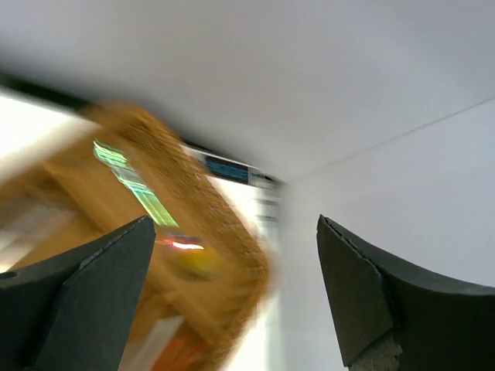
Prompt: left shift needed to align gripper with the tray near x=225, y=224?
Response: Yes

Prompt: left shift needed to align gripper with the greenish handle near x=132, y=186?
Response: Yes

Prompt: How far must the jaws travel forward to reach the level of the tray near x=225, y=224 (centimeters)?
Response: 14.0

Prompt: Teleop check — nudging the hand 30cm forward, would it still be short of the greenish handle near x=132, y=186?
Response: No

